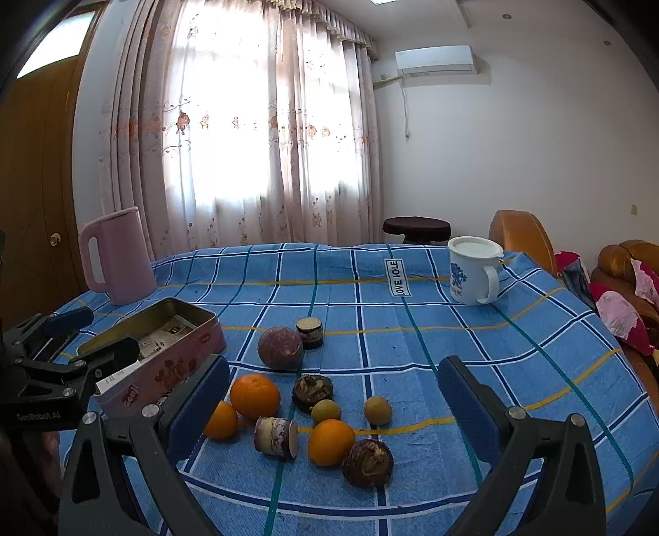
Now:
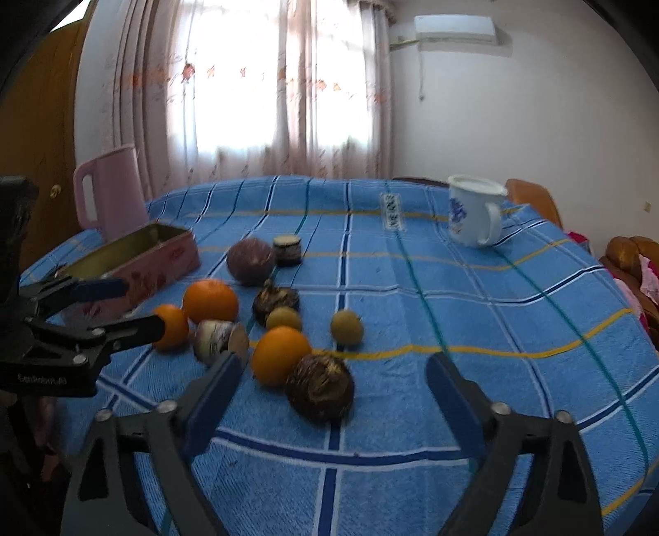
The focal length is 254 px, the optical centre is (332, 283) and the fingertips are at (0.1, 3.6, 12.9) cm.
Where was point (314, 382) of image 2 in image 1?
[365, 463]
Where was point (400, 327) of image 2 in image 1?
[420, 404]
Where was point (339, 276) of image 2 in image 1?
[361, 357]
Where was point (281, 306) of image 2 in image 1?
[322, 398]
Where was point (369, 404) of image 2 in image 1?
[403, 468]
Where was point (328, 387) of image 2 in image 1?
[377, 465]
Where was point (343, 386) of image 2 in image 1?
[386, 462]
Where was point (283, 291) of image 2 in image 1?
[319, 381]
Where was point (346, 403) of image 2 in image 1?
[389, 473]
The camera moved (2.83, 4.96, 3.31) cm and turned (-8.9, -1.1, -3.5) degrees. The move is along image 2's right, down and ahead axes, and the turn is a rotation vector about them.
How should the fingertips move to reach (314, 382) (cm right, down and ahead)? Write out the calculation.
Match in image 1: (365, 463)
Lens distortion: too large to triangulate
Depth ≈ 12.4 cm
Right of the camera ≈ -0.9 cm
Down from the camera ≈ 5.1 cm
From the fingertips = (right, down, depth) - fingertips = (-0.9, 5.1, 12.4) - (0.1, 3.6, 12.9) = (-1.0, 1.5, -0.5) cm
Is that point where the fingertips would close? maybe
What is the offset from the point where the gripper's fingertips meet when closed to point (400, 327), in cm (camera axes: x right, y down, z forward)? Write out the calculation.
Match in image 1: (420, 404)
Lens distortion: too large to triangulate
Depth ≈ 18.9 cm
Right of the camera ≈ 5.3 cm
Down from the camera ≈ 3.4 cm
From the fingertips = (right, down, depth) - fingertips = (5.3, 3.4, 18.9) - (0.1, 3.6, 12.9) = (5.2, -0.2, 6.0) cm
Is that point where the fingertips would close? no
